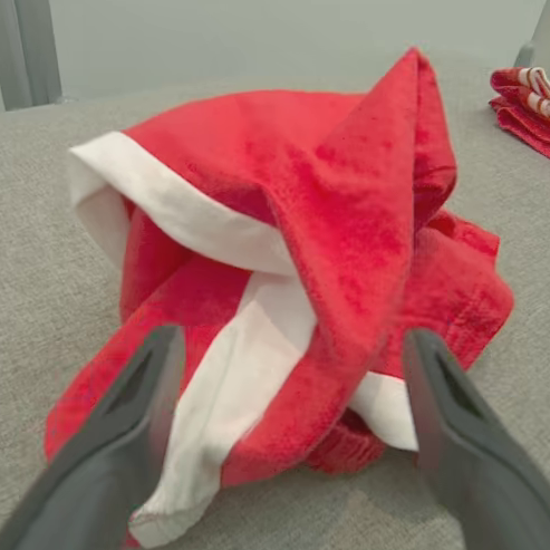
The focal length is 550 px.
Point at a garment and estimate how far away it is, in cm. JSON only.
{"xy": [256, 202], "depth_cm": 14.3}
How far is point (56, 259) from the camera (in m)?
0.25
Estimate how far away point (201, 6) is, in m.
0.71
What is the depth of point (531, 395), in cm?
23.6
